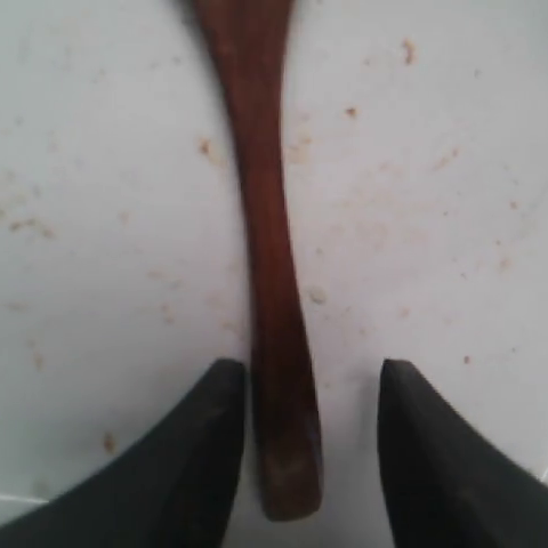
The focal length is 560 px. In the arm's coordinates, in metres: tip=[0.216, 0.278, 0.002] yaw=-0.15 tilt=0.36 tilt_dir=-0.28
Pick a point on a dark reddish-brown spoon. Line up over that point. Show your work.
Dark reddish-brown spoon: at (267, 228)
Going straight down, the gripper lands at: (307, 386)
Gap right in the picture ≈ -0.008 m
Gap up in the picture ≈ 0.036 m
Picture right, in the arm's axes = (cos(yaw), sin(yaw)) = (cos(-0.15), sin(-0.15)) = (0.989, -0.149)
Picture up, in the arm's axes = (-sin(yaw), cos(yaw)) = (0.149, 0.989)
Move = gap right × picture right + gap up × picture up = -0.008 × (0.989, -0.149) + 0.036 × (0.149, 0.989) = (-0.003, 0.037) m
Target = tip + move = (0.216, 0.278) + (-0.003, 0.037) = (0.213, 0.315) m
Distance to move = √((-0.003)² + 0.037²) = 0.037 m
Already lined up (within 0.02 m)? 0.037 ≥ 0.02, so no
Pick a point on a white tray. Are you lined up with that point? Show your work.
White tray: at (467, 171)
Going straight down, the gripper lands at: (307, 386)
Gap right in the picture ≈ 0.043 m
Gap up in the picture ≈ 0.042 m
Picture right, in the arm's axes = (cos(yaw), sin(yaw)) = (cos(-0.15), sin(-0.15)) = (0.989, -0.149)
Picture up, in the arm's axes = (-sin(yaw), cos(yaw)) = (0.149, 0.989)
Move = gap right × picture right + gap up × picture up = 0.043 × (0.989, -0.149) + 0.042 × (0.149, 0.989) = (0.049, 0.035) m
Target = tip + move = (0.216, 0.278) + (0.049, 0.035) = (0.265, 0.313) m
Distance to move = √(0.049² + 0.035²) = 0.060 m
Lined up (within 0.02 m)? 0.060 ≥ 0.02, so no
